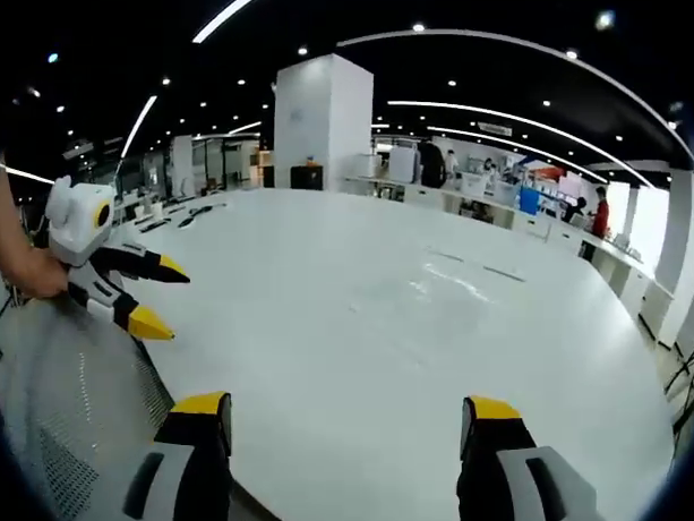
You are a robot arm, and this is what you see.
Query: distance from camera to the spot at (390, 134) (centimeters)?
Result: 595.0
Query: how far away is the spot at (462, 184) from the camera in this shot
(Unit: centimeters)
Result: 216.5
Query: The spot at (471, 363) further away than the spot at (470, 126)?
Result: No.
Query: What depth does the camera see the spot at (436, 460) at (centimeters)?
Result: 13.4
Query: Give the depth of the spot at (309, 385) relative to the camera. (Unit: centimeters)
Result: 21.0
